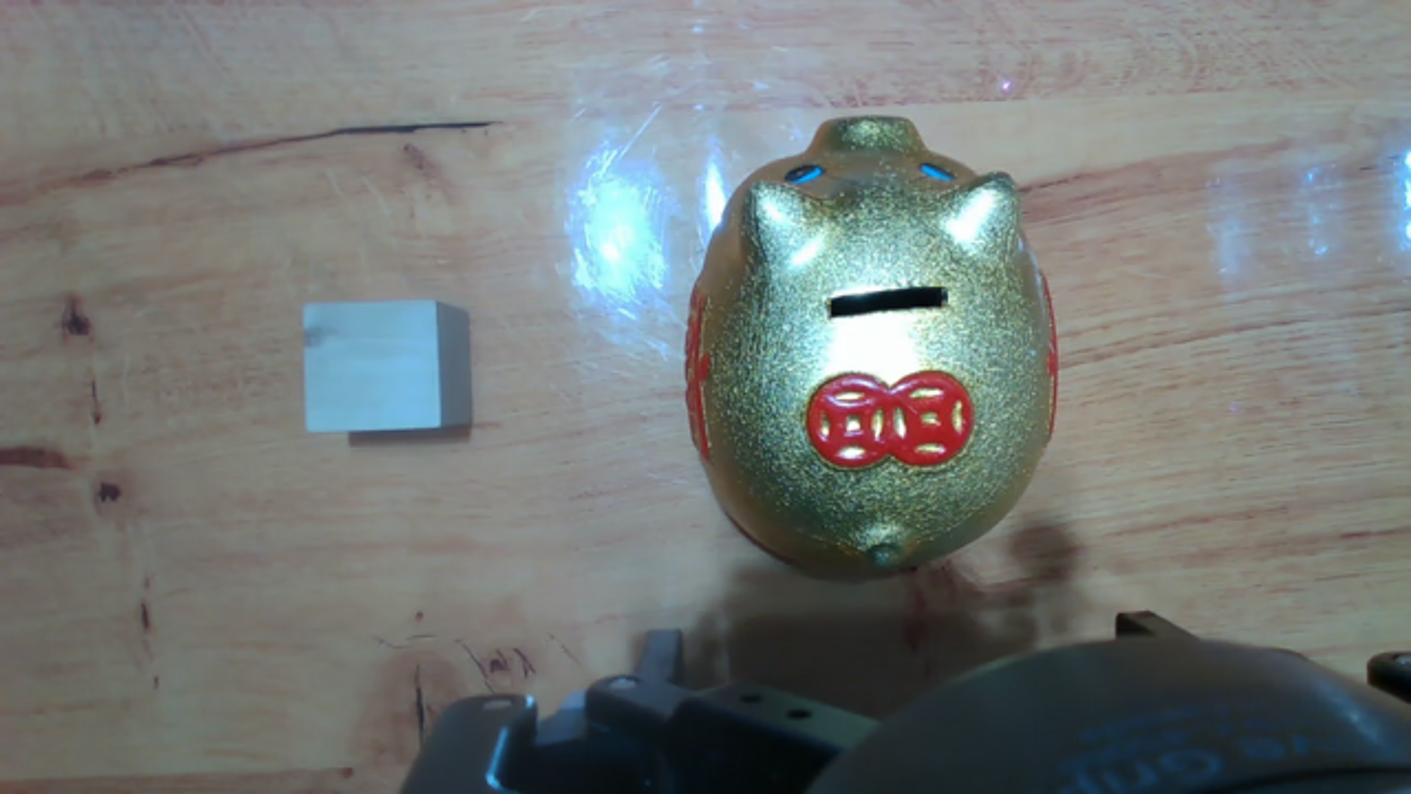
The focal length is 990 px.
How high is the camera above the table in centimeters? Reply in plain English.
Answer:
It's 42.7cm up.
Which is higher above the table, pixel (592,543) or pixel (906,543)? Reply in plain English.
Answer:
Pixel (906,543) is higher.
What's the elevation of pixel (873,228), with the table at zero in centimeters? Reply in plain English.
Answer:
It's 11.2cm up.
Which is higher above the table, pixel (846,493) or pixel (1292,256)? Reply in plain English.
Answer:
It's pixel (846,493).
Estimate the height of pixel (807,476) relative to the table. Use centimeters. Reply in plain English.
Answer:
It's 11.4cm up.
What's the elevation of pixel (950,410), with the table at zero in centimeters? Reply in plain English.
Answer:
It's 12.2cm up.
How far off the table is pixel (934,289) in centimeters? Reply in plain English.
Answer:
Its height is 11.7cm.
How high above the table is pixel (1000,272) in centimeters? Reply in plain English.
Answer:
It's 11.0cm up.
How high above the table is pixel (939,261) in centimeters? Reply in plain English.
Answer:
Its height is 11.5cm.
